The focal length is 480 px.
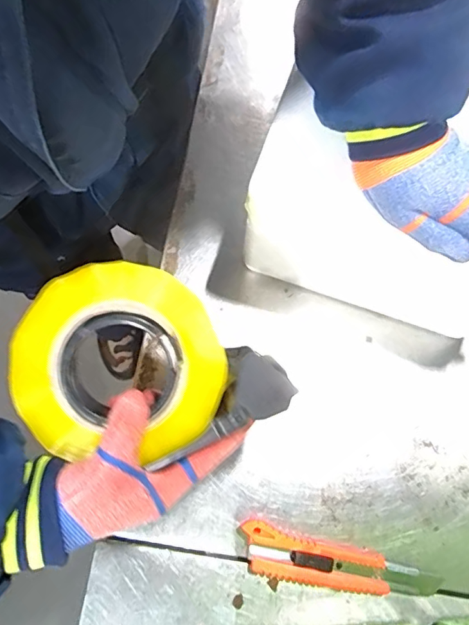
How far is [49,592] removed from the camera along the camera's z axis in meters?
1.02

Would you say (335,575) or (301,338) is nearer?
(335,575)

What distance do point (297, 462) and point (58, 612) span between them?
0.88 metres

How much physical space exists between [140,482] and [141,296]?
0.377 feet

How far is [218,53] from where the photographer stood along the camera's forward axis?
55.7 cm

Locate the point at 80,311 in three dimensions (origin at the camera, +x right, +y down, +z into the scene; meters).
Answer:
(-0.097, -0.001, 0.302)

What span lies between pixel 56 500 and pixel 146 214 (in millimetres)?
399

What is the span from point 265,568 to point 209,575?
0.05m

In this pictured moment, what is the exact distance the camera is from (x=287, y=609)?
15.31 inches

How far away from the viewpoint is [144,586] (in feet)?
1.28

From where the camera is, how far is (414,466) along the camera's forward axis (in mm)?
423

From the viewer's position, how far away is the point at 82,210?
467 mm

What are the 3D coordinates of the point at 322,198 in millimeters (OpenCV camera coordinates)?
(69, -89, 374)

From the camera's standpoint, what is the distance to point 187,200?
1.621 feet

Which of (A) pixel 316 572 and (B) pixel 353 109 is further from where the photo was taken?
(A) pixel 316 572

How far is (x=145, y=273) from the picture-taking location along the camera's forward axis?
1.005 ft

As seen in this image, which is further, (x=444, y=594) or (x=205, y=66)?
(x=205, y=66)

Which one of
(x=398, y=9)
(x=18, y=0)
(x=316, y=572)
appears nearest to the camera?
(x=18, y=0)

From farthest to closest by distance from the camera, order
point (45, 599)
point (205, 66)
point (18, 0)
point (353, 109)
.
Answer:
point (45, 599), point (205, 66), point (353, 109), point (18, 0)

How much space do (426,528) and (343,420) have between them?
11.0 cm

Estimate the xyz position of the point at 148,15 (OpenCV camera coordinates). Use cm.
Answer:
(-3.9, -13.4, 21.6)

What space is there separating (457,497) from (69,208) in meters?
0.44

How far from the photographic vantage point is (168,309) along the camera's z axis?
1.011 feet
